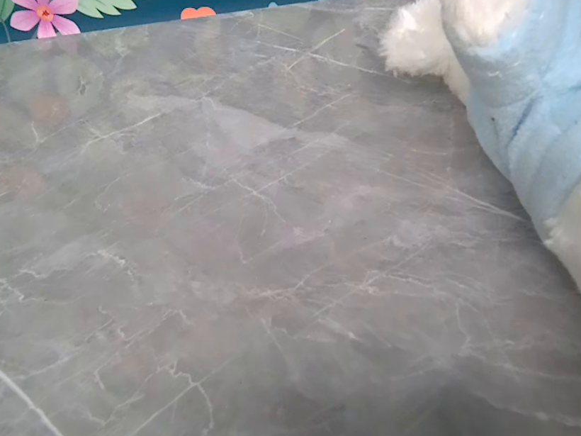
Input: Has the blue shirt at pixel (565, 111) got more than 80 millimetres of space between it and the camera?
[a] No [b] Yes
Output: b
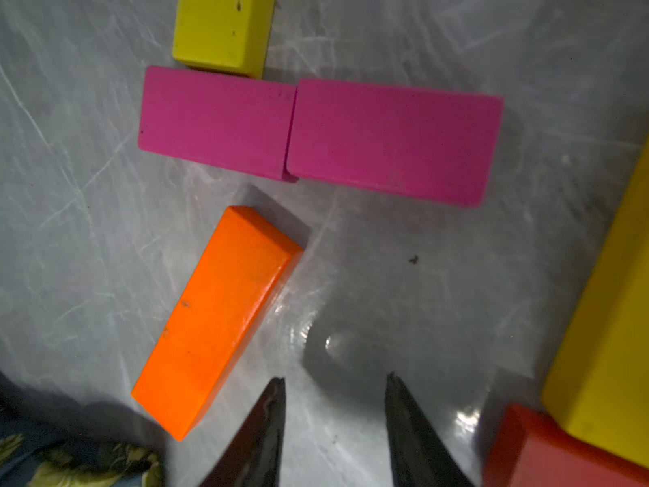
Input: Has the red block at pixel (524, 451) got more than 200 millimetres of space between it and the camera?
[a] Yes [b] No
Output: b
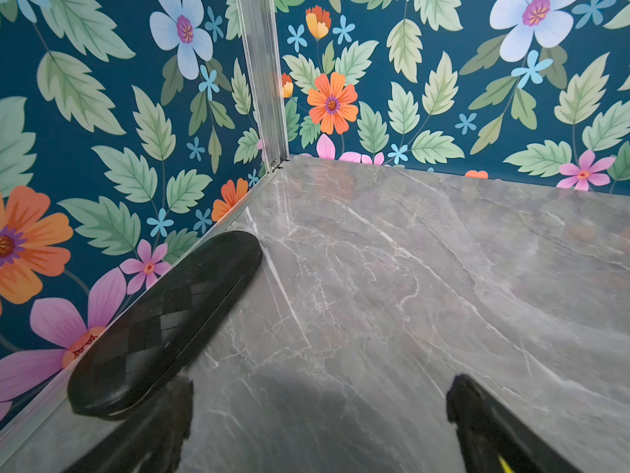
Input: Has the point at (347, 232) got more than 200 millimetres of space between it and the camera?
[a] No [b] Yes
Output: b
